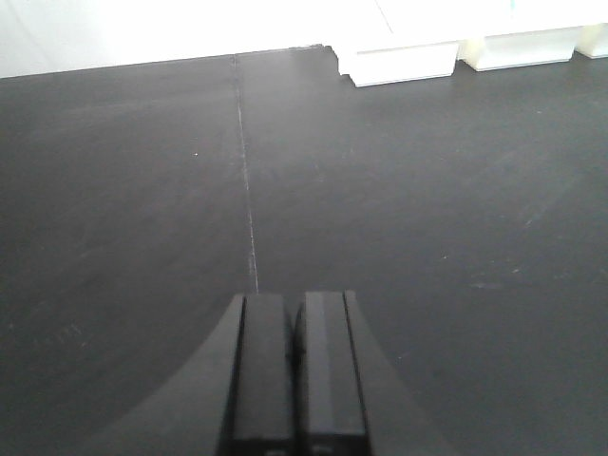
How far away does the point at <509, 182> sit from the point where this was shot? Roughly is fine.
41 cm.

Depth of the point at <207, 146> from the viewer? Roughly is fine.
51 cm.

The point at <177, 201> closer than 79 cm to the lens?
Yes.

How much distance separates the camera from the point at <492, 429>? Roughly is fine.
23 cm.

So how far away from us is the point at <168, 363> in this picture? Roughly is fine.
28 cm.

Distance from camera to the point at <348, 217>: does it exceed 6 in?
Yes.

